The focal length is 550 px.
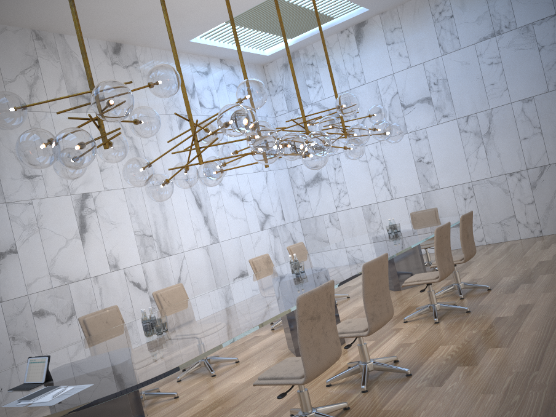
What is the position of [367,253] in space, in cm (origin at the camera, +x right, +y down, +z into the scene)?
(104, 53, 636)

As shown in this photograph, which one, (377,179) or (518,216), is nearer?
(518,216)

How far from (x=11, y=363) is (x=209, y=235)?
4281 millimetres

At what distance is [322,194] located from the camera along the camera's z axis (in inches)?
491

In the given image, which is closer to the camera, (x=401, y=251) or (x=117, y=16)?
(x=401, y=251)

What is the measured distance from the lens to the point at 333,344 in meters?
3.77

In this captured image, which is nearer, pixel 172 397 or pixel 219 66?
pixel 172 397

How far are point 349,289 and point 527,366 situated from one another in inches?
205

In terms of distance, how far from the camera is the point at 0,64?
24.4ft

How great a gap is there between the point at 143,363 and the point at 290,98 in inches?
394

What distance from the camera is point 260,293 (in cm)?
513

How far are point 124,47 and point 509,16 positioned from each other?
6854 mm

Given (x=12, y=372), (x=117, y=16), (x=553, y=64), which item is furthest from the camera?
(x=553, y=64)

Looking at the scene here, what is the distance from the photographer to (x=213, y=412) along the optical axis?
4.65 meters

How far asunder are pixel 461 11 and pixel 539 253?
483 cm

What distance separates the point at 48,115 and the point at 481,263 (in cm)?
701

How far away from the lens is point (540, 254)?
837cm

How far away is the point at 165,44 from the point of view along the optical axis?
32.6ft

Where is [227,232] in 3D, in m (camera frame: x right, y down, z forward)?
(-0.98, 0.48, 10.66)

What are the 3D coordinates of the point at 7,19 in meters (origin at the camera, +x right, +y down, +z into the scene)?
(-3.73, -2.60, 7.46)

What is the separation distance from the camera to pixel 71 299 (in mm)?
7593

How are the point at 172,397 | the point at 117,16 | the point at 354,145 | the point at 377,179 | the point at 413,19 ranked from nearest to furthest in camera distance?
the point at 172,397
the point at 354,145
the point at 117,16
the point at 413,19
the point at 377,179

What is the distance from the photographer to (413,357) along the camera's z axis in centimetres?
489
